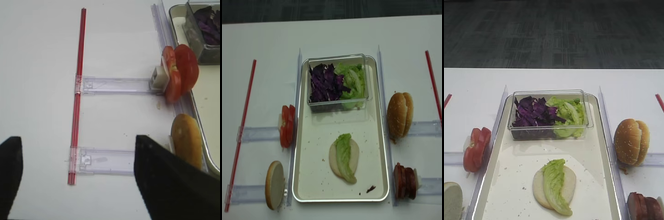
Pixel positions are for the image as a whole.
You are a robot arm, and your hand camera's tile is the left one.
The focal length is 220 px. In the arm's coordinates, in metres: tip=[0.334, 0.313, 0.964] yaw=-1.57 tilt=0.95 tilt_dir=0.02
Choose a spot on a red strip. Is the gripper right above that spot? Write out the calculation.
Red strip: pixel (78, 92)
Going straight down, the gripper lands at: (79, 208)
Offset right in the picture ≈ -0.001 m
Offset up in the picture ≈ 0.187 m
Picture right, in the arm's axes = (cos(yaw), sin(yaw)) = (cos(-1.57), sin(-1.57)) = (0.001, -1.000)
Picture up, in the arm's axes = (-sin(yaw), cos(yaw)) = (1.000, 0.001)
Move = offset right × picture right + offset up × picture up = -0.001 × (0.001, -1.000) + 0.187 × (1.000, 0.001) = (0.187, 0.001) m
New position = tip + move = (0.334, 0.313) + (0.187, 0.001) = (0.521, 0.314) m
Length of the move = √(0.187² + 0.001²) = 0.187 m
Lined up (within 0.02 m)? 0.187 ≥ 0.02, so no
